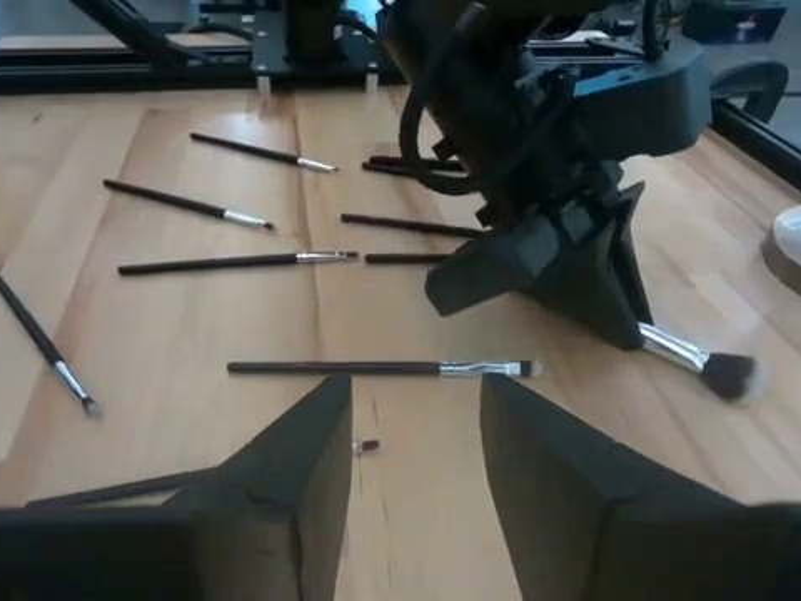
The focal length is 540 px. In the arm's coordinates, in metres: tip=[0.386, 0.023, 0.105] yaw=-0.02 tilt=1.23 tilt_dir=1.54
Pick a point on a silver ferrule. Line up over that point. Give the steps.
Silver ferrule: pixel (670, 348)
Spot straight below the gripper: below the picture
Error right in the picture ≈ 0.149 m
Error up in the picture ≈ 0.130 m
Picture right, in the arm's axes = (cos(yaw), sin(yaw)) = (cos(-0.02), sin(-0.02)) = (1.000, -0.020)
Picture up, in the arm's axes = (-sin(yaw), cos(yaw)) = (0.020, 1.000)
Move = error right · picture right + error up · picture up = 0.149 · (1.000, -0.020) + 0.130 · (0.020, 1.000) = (0.152, 0.127) m
Goal = tip + move = (0.386, 0.023) + (0.152, 0.127) = (0.538, 0.150) m
Distance to move = √(0.152² + 0.127²) = 0.198 m
Already lined up (within 0.02 m)? 0.198 ≥ 0.02, so no
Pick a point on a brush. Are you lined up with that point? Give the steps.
Brush: pixel (730, 373)
Spot straight below the gripper: below the picture
Error right in the picture ≈ 0.170 m
Error up in the picture ≈ 0.109 m
Picture right, in the arm's axes = (cos(yaw), sin(yaw)) = (cos(-0.02), sin(-0.02)) = (1.000, -0.020)
Picture up, in the arm's axes = (-sin(yaw), cos(yaw)) = (0.020, 1.000)
Move = error right · picture right + error up · picture up = 0.170 · (1.000, -0.020) + 0.109 · (0.020, 1.000) = (0.172, 0.106) m
Goal = tip + move = (0.386, 0.023) + (0.172, 0.106) = (0.558, 0.129) m
Distance to move = √(0.172² + 0.106²) = 0.202 m
Lined up (within 0.02 m)? 0.202 ≥ 0.02, so no
